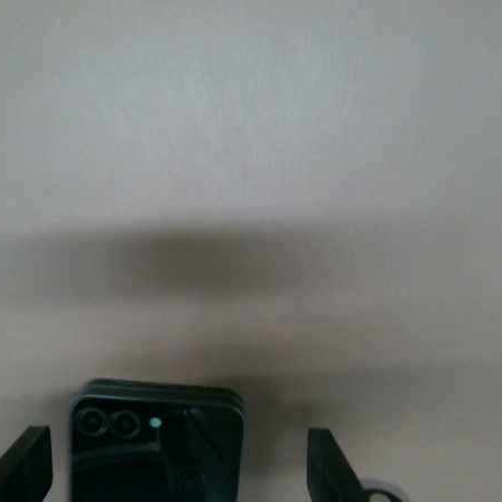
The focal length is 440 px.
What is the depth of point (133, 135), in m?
0.163
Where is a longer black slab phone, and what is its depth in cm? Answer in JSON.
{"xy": [155, 448], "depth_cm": 16.6}
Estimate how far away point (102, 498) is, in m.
0.171
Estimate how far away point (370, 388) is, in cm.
18.4
